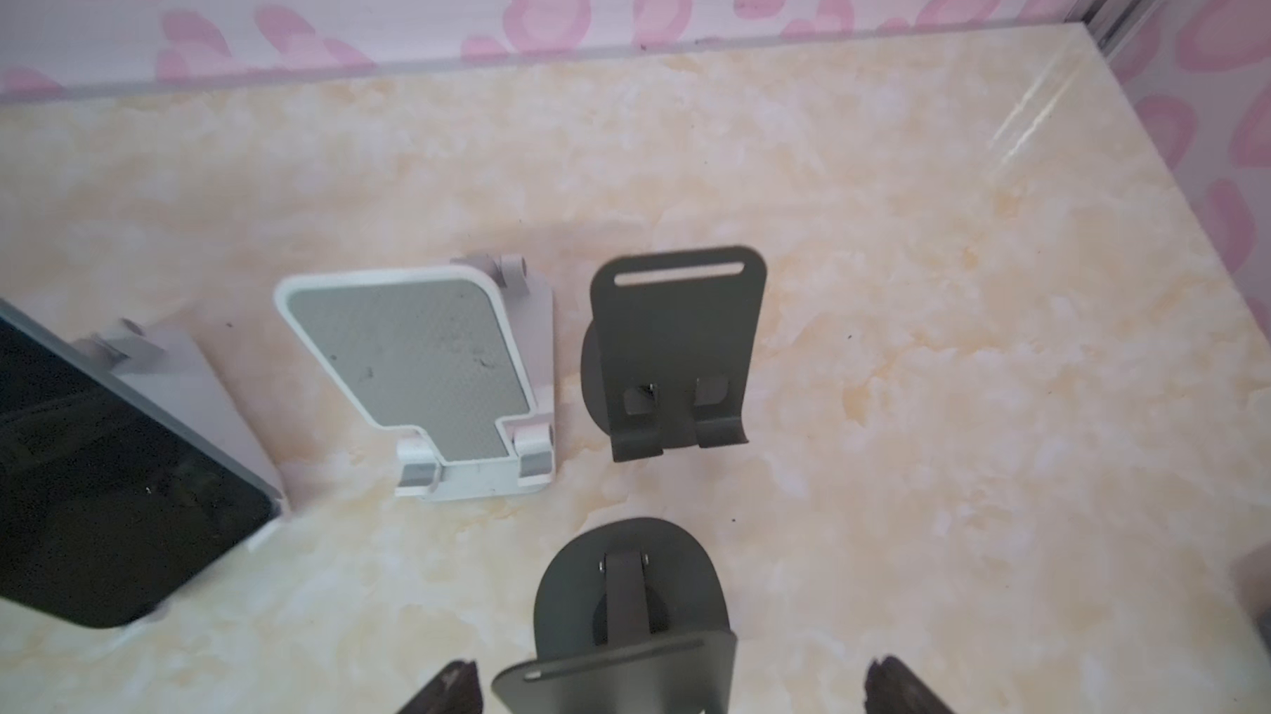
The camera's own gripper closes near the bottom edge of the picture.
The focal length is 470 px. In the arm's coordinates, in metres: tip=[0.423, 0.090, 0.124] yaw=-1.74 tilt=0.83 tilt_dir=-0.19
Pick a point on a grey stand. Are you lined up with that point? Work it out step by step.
Grey stand: pixel (625, 677)
Where the gripper would land, going straight down: (670, 676)
Offset right in the picture ≈ -0.011 m
Offset up in the picture ≈ -0.001 m
Picture right, in the arm's axes = (cos(yaw), sin(yaw)) = (cos(-1.74), sin(-1.74)) = (-0.168, -0.986)
Picture up, in the arm's axes = (-sin(yaw), cos(yaw)) = (0.986, -0.168)
Move = offset right × picture right + offset up × picture up = -0.011 × (-0.168, -0.986) + (-0.001) × (0.986, -0.168) = (0.001, 0.011) m
Target = tip + move = (0.423, 0.090) + (0.001, 0.011) = (0.424, 0.101) m
Distance to move = √(0.001² + 0.011²) = 0.011 m
Lined up (within 0.02 m)? 0.011 < 0.02, so yes
